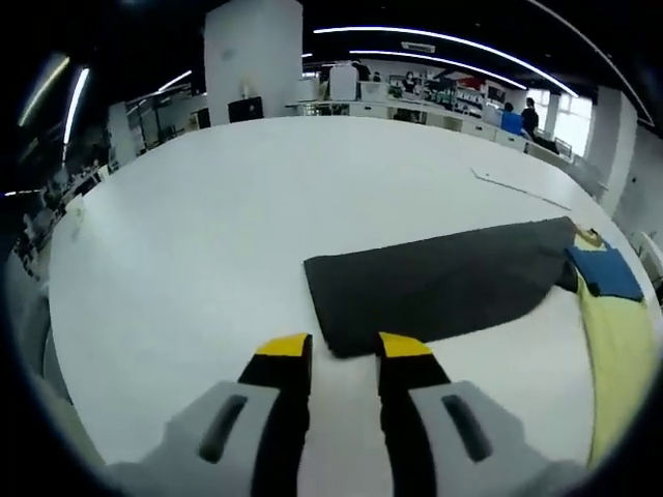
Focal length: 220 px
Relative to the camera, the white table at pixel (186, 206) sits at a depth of 0.28 meters.
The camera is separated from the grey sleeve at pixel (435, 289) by 0.16 meters.
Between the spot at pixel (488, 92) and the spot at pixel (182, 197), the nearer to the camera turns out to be the spot at pixel (182, 197).
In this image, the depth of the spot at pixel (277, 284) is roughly 0.17 meters.
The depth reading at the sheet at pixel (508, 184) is 0.35 meters.
